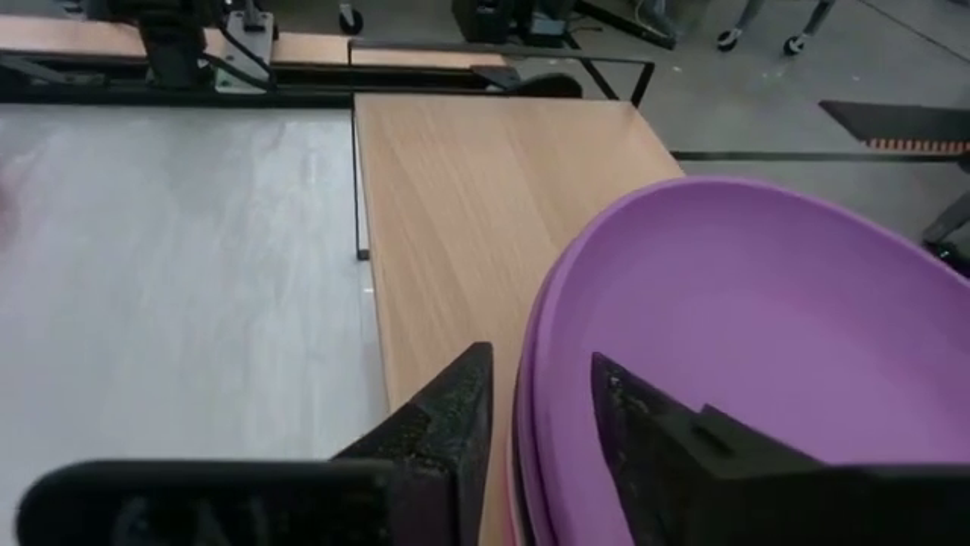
From the purple plate seen at (782, 313), the jaws are off to the left as seen in the photo.
Moving the purple plate seen at (782, 313) over to the wooden board seen at (493, 172) requires a horizontal shift in the frame to the left.
the depth move for the purple plate seen at (782, 313) to reach the wooden board seen at (493, 172), relative to the camera, is farther
Along the image's vertical axis, the wooden board seen at (493, 172) is displaced from the purple plate seen at (782, 313) in this direction: up.
